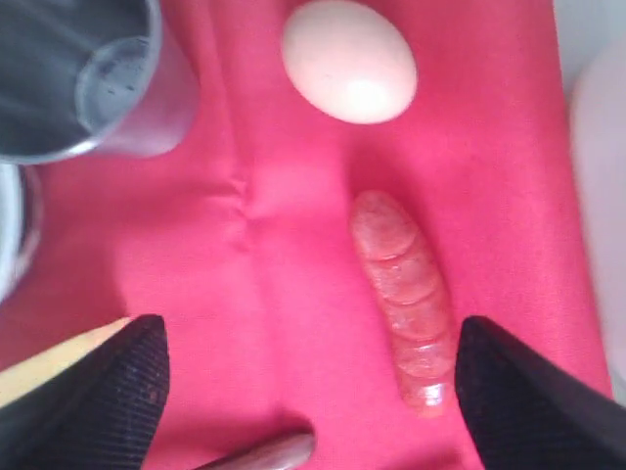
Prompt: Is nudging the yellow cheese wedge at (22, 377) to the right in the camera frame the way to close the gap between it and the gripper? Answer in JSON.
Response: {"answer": "yes"}

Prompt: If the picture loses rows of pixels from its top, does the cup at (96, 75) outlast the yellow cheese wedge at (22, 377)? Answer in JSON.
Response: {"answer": "no"}

